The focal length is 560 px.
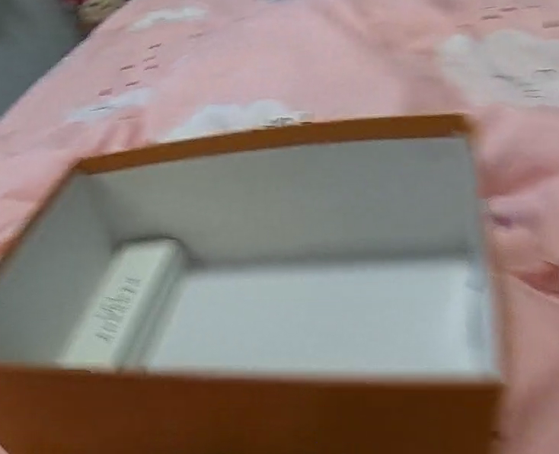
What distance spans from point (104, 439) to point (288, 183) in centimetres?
20.0

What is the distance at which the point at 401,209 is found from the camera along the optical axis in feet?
1.22

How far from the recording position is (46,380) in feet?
0.77

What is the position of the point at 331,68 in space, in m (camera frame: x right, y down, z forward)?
(0.054, -0.158, 0.553)

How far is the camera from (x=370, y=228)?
384 millimetres

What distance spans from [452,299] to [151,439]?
0.670 ft

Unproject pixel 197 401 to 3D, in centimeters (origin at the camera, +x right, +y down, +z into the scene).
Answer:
(-3.2, 6.9, 21.8)

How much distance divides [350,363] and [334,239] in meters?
0.10

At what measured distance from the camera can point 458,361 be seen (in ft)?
1.02

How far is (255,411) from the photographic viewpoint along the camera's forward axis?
0.21 metres

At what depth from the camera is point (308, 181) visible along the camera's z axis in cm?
37.2

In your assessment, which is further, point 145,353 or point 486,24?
point 486,24

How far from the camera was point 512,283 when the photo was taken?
0.33 metres

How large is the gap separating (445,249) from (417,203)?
0.04 metres

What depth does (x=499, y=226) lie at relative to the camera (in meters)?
0.39

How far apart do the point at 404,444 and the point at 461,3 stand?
56.7 centimetres

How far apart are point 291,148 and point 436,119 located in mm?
92

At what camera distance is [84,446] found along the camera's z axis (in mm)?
261

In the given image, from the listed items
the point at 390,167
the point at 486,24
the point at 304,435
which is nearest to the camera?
the point at 304,435

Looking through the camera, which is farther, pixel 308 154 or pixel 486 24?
pixel 486 24

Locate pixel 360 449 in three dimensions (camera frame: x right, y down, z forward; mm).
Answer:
(34, 87, 214)

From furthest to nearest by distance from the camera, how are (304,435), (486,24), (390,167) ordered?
1. (486,24)
2. (390,167)
3. (304,435)
